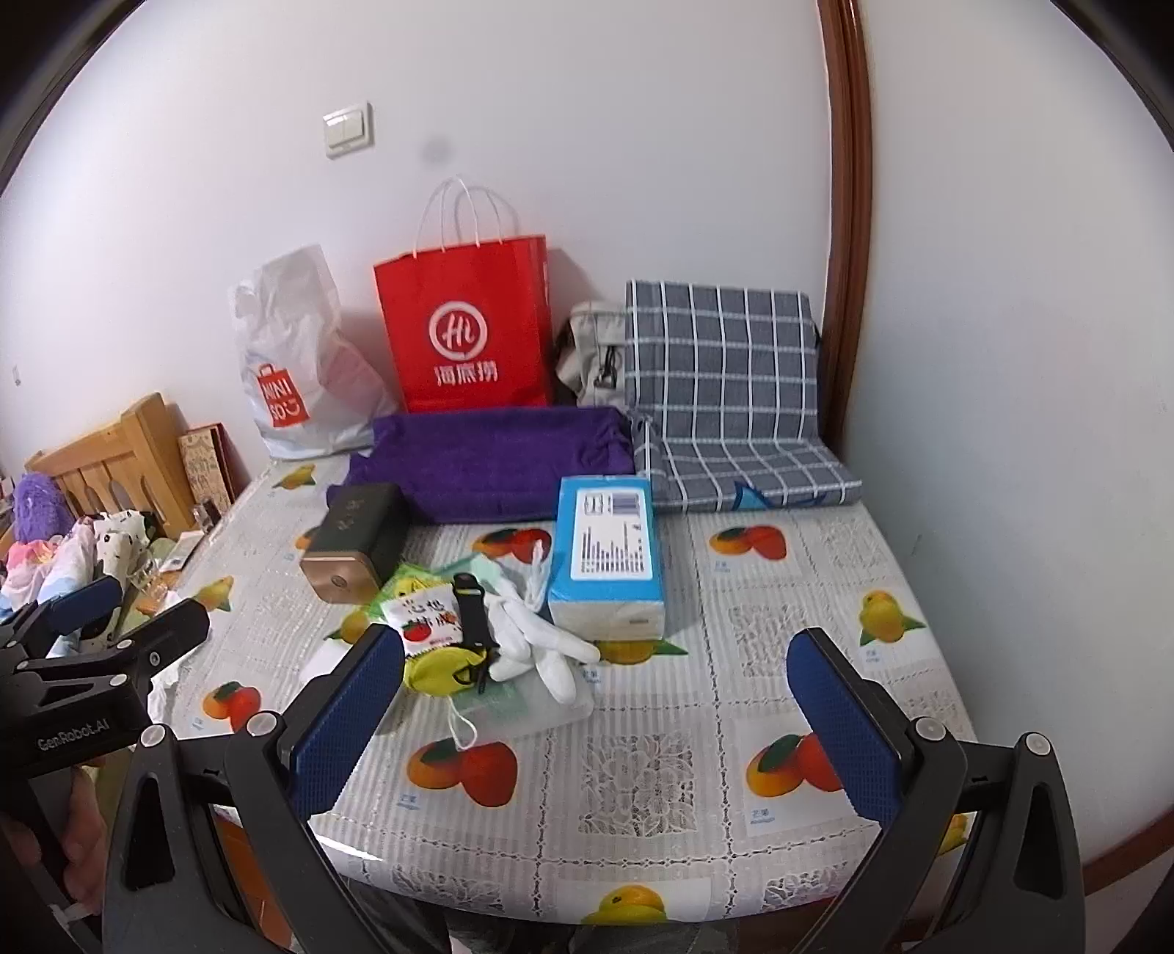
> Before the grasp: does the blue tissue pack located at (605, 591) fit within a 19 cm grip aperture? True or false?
true
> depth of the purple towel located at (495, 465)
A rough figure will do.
~57 cm
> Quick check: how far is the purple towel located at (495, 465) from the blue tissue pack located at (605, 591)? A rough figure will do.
~30 cm
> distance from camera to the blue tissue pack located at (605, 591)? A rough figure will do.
~34 cm
